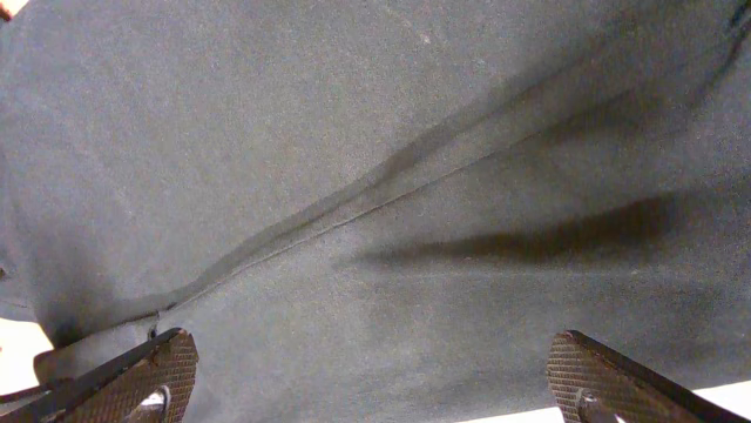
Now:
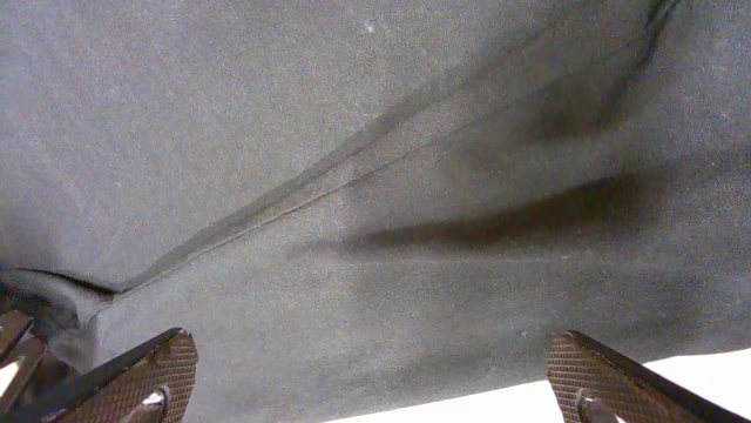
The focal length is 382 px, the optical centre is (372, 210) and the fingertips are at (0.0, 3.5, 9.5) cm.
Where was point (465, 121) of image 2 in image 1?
[527, 132]
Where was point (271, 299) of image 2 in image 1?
[317, 309]
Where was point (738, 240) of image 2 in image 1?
out of view
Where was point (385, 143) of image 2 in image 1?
[441, 155]
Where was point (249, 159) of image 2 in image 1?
[298, 168]
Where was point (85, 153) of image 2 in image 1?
[136, 163]
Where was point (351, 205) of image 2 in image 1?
[404, 217]
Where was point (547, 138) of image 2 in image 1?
[615, 148]
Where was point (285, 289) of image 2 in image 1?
[332, 300]
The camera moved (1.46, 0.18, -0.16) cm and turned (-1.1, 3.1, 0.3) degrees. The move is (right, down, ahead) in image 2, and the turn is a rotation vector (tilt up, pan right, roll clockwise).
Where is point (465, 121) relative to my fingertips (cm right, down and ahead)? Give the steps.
Match in image 1: (527, 132)
Lens distortion: small
Corrected for the turn = (527, 132) rotated by (1.1, -3.1, -0.3) degrees = (504, 125)
Shift in x = 504 − 465 = 39 px
Pixels from centre = 504 − 372 = 132 px
Depth = (focal length × move right − pixels from centre × move ahead) / shift = (382 × 1.46 − 132 × (-0.16)) / 39 = (557.72 − (-21.12)) / 39 = 578.84 / 39 = 14.8 cm
Right of the camera = (x − centre x) × depth / focal length = (465 − 372) × 14.8 / 382 = 3.6 cm
Down from the camera = (y − centre y) × depth / focal length = (121 − 210) × 14.8 / 382 = -3.4 cm
From the fingertips = (right, down, depth) − fingertips = (3.6, -3.4, 14.8) − (0.0, 3.5, 9.5) = (3.6, -6.9, 5.3) cm
If I closed now, would that point be between the fingertips? no
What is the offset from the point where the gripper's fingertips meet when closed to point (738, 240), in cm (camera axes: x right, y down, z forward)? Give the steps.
Match in image 1: out of view, so can't triangulate
Estimated depth ≈ 13.3 cm
Right of the camera ≈ 12.9 cm
Down from the camera ≈ 1.1 cm
From the fingertips = (right, down, depth) − fingertips = (12.9, 1.1, 13.3) − (0.0, 3.5, 9.5) = (12.9, -2.4, 3.8) cm
If I closed now, would that point be between the fingertips? no
